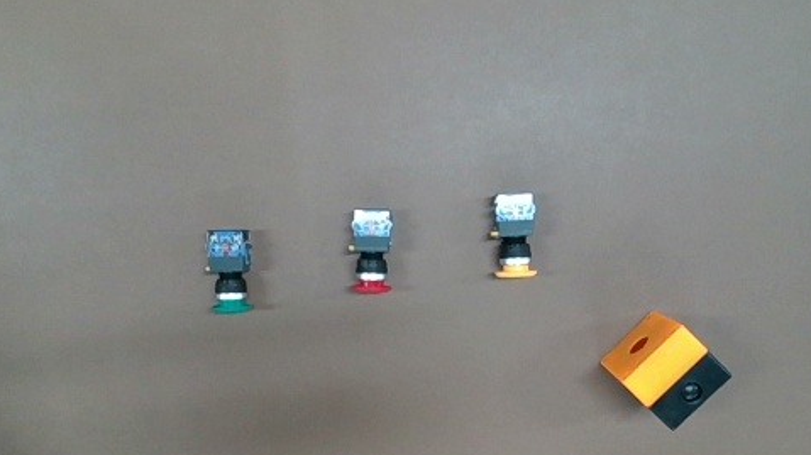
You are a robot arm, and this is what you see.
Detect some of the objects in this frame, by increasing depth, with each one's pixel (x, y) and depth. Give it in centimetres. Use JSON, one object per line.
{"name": "orange and black block", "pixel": [661, 362], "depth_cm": 56.6}
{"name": "small toy figure", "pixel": [513, 213], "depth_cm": 59.8}
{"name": "small toy figure", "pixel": [371, 229], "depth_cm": 60.6}
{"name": "small toy figure", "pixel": [229, 252], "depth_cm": 60.9}

